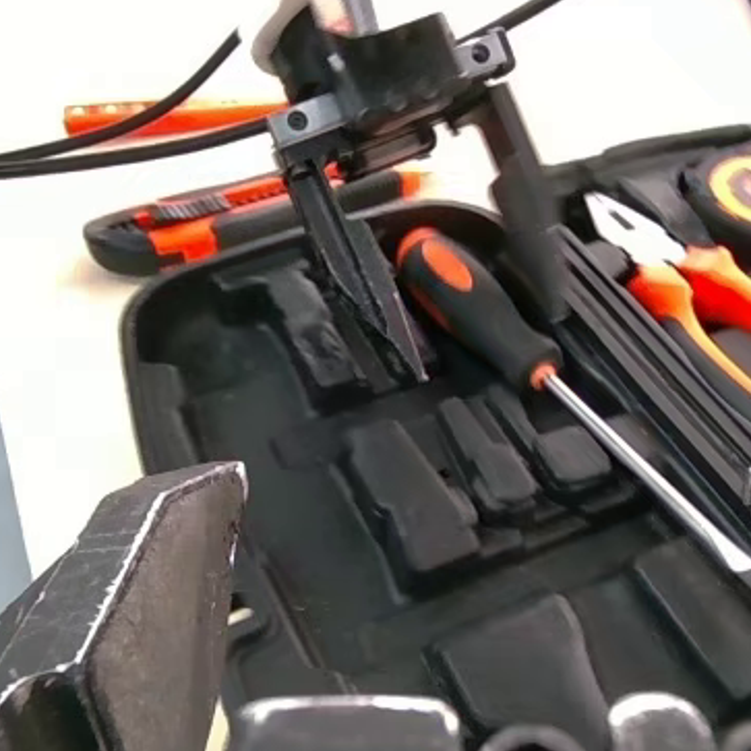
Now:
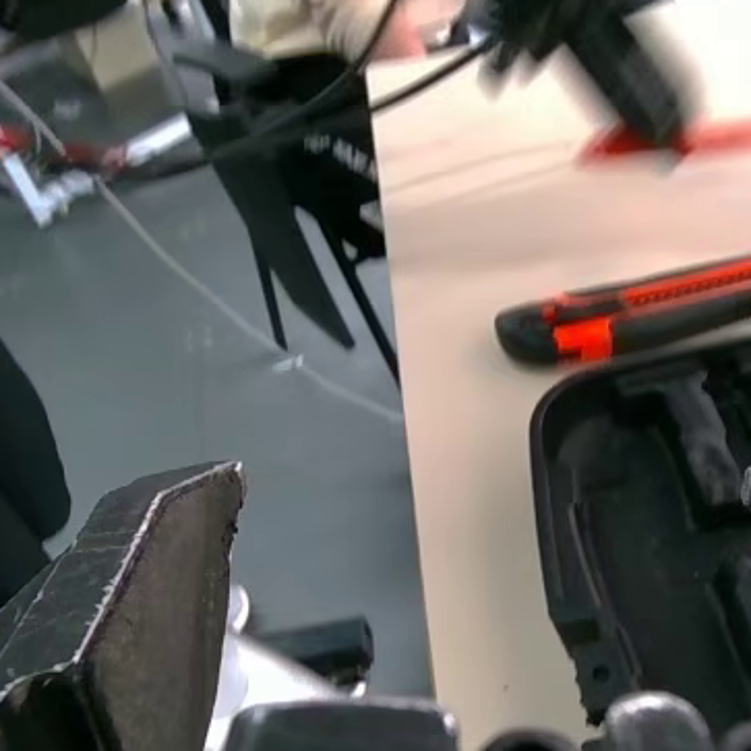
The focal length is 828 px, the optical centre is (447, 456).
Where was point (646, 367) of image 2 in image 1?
[244, 259]
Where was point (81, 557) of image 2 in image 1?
on the gripper
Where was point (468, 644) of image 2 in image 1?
hidden
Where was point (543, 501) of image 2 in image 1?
[142, 404]
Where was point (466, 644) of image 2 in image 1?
hidden
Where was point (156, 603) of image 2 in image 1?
on the gripper
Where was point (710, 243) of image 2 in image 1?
hidden
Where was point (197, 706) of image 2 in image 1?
on the gripper
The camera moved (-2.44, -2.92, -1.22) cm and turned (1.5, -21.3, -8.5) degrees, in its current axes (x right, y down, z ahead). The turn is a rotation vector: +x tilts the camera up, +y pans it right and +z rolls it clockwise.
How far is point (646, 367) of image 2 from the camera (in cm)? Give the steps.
Match in image 1: (244, 259)
Lens distortion: small
Corrected for the turn = (244, 259) rotated by (-1.5, 21.3, 8.5) degrees = (585, 280)
Shift in y = 280 − 367 = -87 px
Pixels from centre = 280 − 456 = -176 px
Depth = (focal length × move down − pixels from centre × move ahead) ÷ shift = (828 × (-2.92) − (-176) × (-1.22)) ÷ (-87) = (-2417.76 − 214.72) ÷ (-87) = -2632.48 ÷ (-87) = 30.3 cm
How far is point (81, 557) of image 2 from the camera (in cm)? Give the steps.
Match in image 1: it moves with the camera, so can't triangulate
Depth ≈ 6.8 cm
